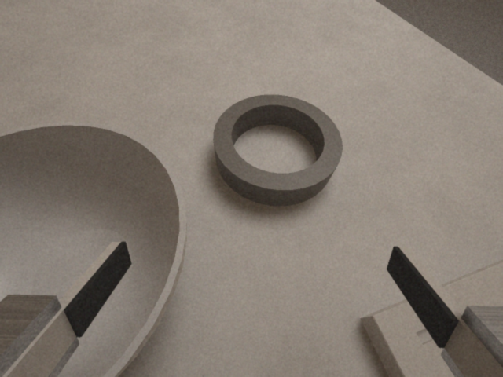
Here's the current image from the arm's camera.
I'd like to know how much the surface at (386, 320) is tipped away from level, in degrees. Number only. 0
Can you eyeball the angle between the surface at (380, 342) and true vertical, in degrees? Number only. 1
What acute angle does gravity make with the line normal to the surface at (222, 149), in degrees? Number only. 0
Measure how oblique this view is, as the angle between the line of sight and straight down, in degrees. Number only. 32
